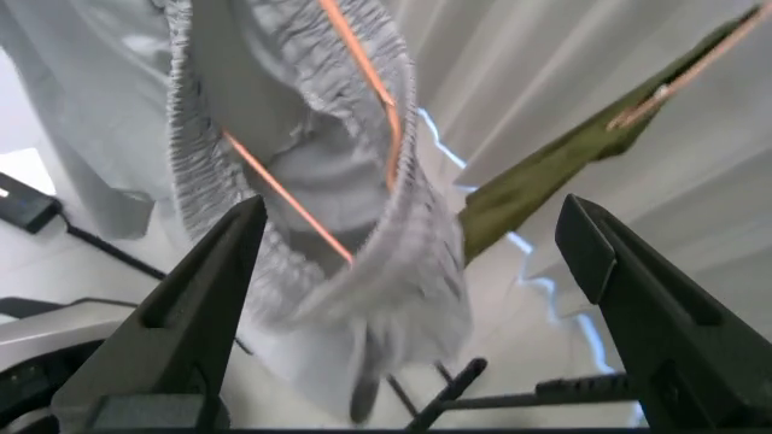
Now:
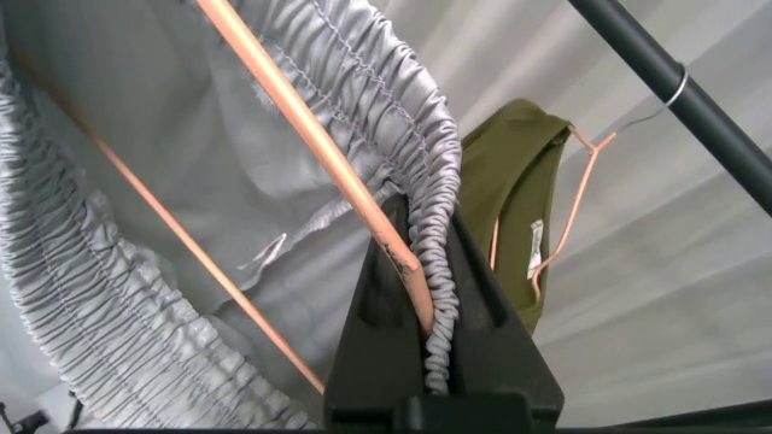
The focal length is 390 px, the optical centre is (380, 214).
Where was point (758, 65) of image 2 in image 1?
out of view
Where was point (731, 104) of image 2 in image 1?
out of view
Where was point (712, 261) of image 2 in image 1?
out of view
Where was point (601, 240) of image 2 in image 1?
[754, 160]
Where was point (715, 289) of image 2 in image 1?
out of view
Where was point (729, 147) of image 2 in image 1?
out of view
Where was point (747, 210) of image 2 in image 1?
out of view
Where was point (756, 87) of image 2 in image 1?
out of view
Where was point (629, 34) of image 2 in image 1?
out of view
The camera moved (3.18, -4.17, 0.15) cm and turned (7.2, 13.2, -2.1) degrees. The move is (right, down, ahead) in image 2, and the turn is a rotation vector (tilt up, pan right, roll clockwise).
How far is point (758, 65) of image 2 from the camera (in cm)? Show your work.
Match in image 1: out of view, so can't triangulate
Estimated depth: about 69.0 cm
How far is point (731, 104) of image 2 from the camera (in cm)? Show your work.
Match in image 1: out of view, so can't triangulate
Estimated depth: about 72.1 cm
